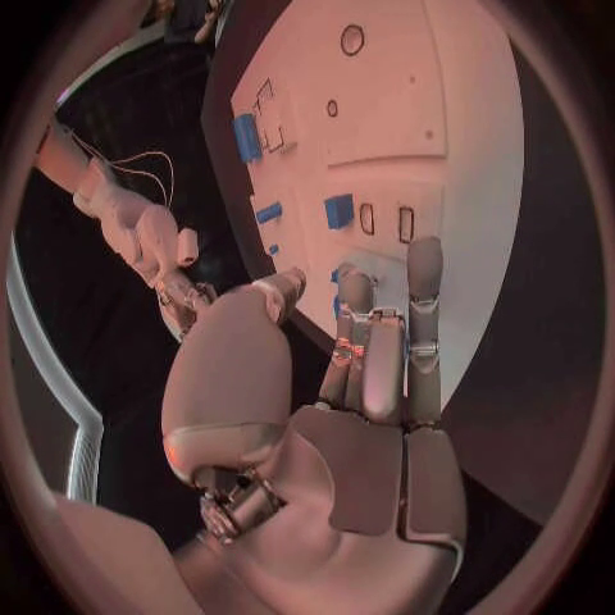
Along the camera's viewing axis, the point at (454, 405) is 148 mm out.
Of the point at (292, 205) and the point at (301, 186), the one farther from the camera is the point at (292, 205).
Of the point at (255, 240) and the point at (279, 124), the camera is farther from the point at (255, 240).
